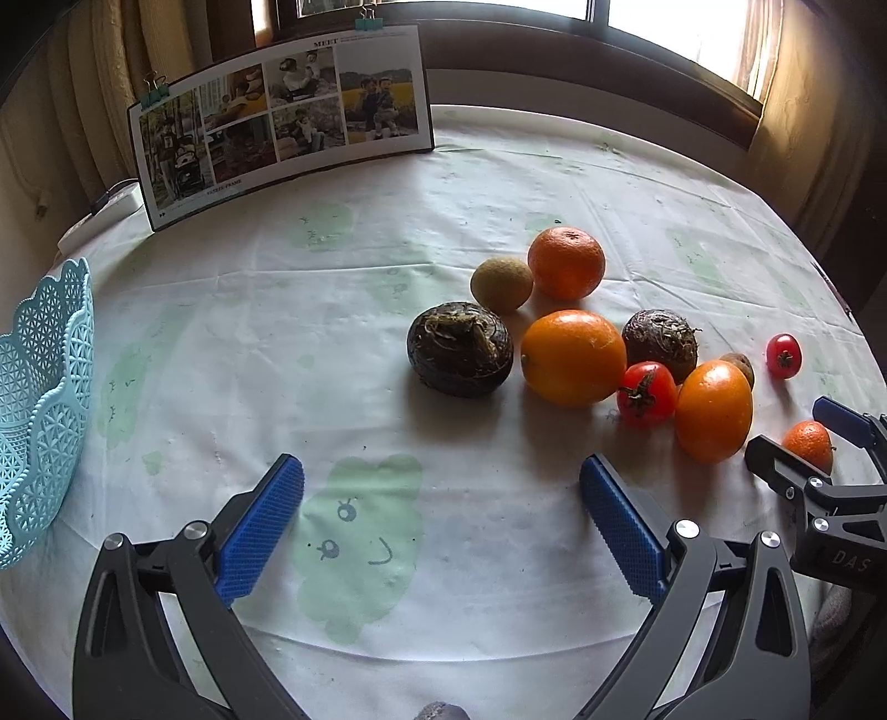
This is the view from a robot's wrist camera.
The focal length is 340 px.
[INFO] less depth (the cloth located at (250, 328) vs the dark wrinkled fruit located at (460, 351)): The dark wrinkled fruit
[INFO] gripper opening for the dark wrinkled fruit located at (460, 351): 3.9 cm
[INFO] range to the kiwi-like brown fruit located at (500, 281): 14.4 cm
